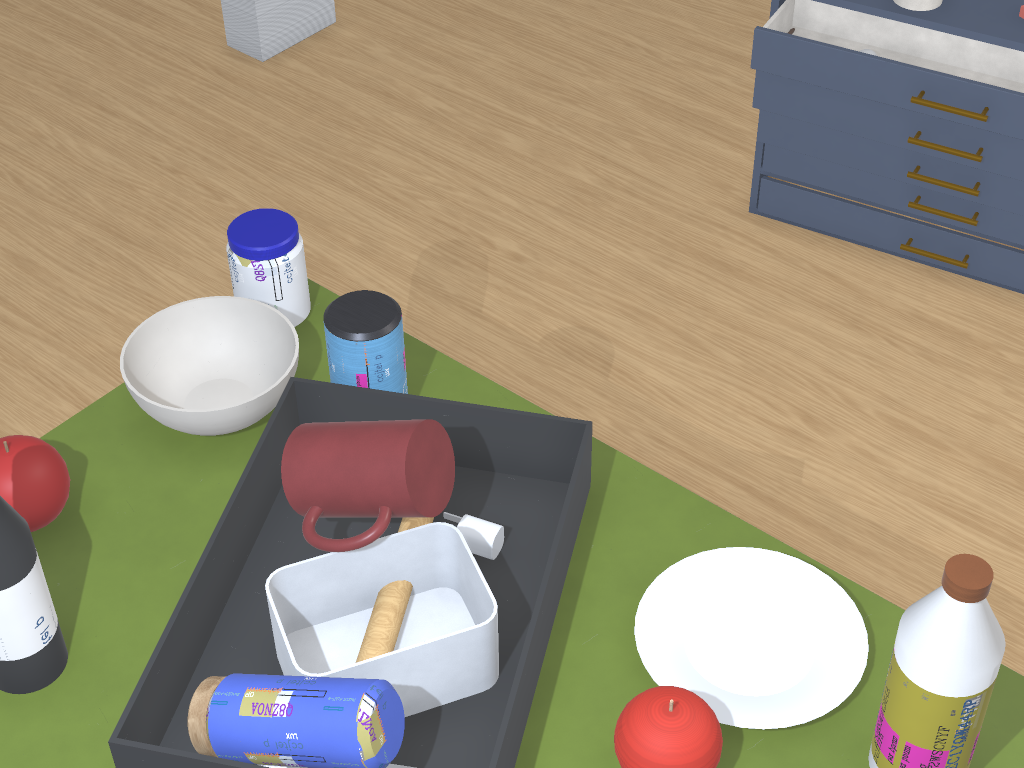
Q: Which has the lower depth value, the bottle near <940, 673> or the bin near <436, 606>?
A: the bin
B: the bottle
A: B
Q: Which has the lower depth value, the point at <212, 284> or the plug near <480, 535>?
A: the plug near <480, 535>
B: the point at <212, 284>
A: A
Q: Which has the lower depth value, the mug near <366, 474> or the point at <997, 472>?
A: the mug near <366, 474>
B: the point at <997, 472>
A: A
